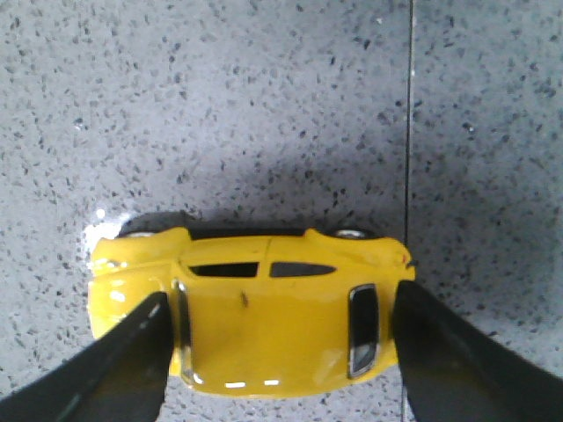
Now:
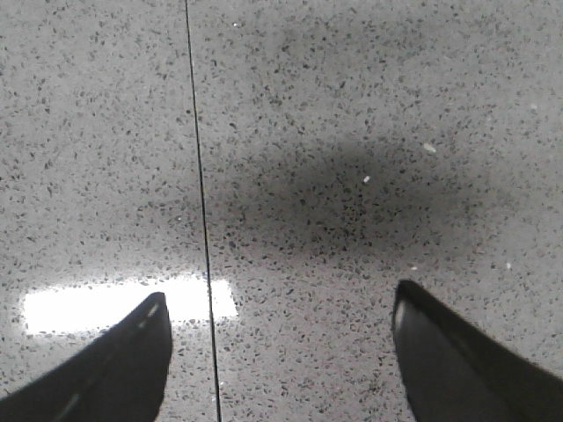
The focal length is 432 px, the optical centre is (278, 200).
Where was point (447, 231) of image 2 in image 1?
out of view
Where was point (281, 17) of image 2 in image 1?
out of view
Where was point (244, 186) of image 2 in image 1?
[477, 226]
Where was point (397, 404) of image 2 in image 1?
out of view
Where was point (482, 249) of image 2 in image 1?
out of view
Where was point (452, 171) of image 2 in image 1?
out of view
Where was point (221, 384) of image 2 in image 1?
out of view
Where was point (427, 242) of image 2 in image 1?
out of view
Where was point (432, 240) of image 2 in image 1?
out of view
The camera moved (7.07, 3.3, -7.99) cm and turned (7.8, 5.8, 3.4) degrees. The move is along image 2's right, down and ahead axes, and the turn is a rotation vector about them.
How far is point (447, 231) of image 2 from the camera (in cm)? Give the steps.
Match in image 1: out of view, so can't triangulate
Depth by eye ~ 23.8 cm
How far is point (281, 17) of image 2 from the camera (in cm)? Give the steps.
Match in image 1: out of view, so can't triangulate
Depth by eye ~ 23.0 cm
